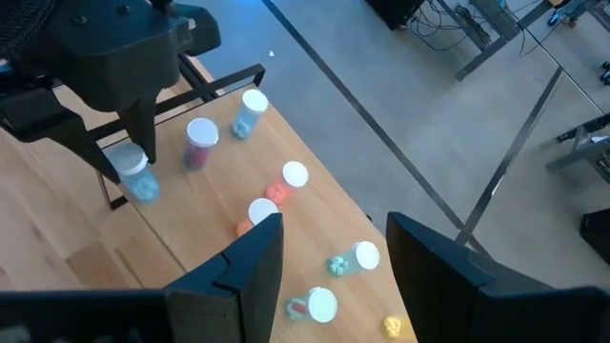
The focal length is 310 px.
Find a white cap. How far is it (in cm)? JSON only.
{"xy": [202, 129], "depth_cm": 27.2}
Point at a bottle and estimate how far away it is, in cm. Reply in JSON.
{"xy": [128, 157], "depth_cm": 23.5}
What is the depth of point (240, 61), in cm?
178.7
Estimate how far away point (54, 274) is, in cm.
34.5
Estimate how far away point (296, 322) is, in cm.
29.6
